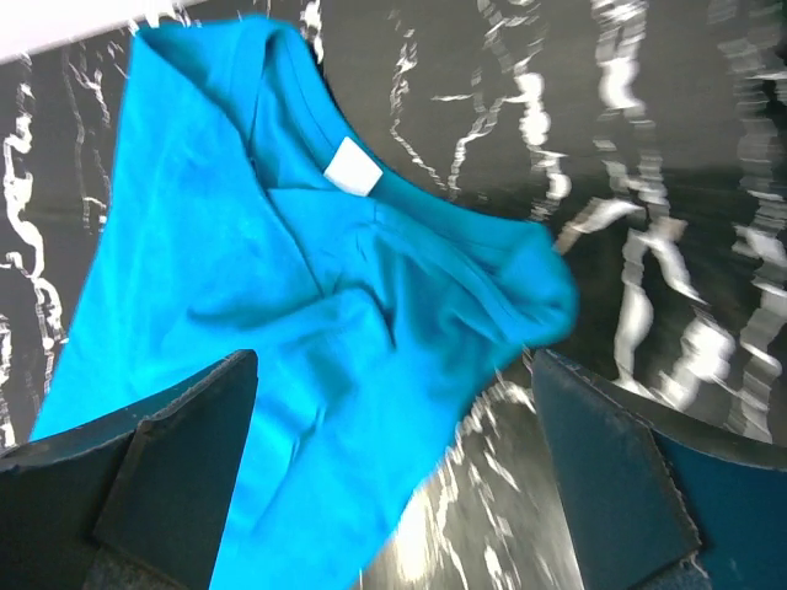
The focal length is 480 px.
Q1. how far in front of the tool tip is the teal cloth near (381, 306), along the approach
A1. about 52 mm

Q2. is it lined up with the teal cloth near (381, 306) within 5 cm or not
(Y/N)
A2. Y

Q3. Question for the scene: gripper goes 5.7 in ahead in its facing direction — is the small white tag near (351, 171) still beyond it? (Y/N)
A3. N

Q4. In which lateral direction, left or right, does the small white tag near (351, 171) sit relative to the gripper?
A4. left

